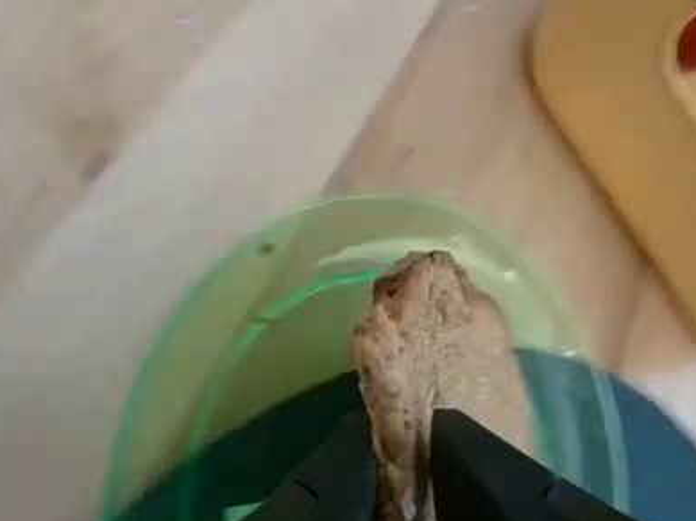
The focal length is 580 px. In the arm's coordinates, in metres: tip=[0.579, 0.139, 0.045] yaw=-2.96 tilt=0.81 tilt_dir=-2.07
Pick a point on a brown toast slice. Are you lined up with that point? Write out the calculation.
Brown toast slice: pixel (419, 358)
Spot straight below the gripper: (412, 425)
Offset right in the image ≈ 0.001 m
Offset up in the image ≈ 0.012 m
Image right, in the arm's axes = (cos(yaw), sin(yaw)) = (cos(-2.96), sin(-2.96)) = (-0.984, -0.181)
Image up, in the arm's axes = (-sin(yaw), cos(yaw)) = (0.181, -0.984)
Move = offset right · image right + offset up · image up = 0.001 · (-0.984, -0.181) + 0.012 · (0.181, -0.984) = (0.001, -0.012) m
Goal = tip + move = (0.579, 0.139) + (0.001, -0.012) = (0.580, 0.127) m
Distance to move = √(0.001² + (-0.012)²) = 0.012 m
Lined up (within 0.02 m)? 0.012 < 0.02, so yes
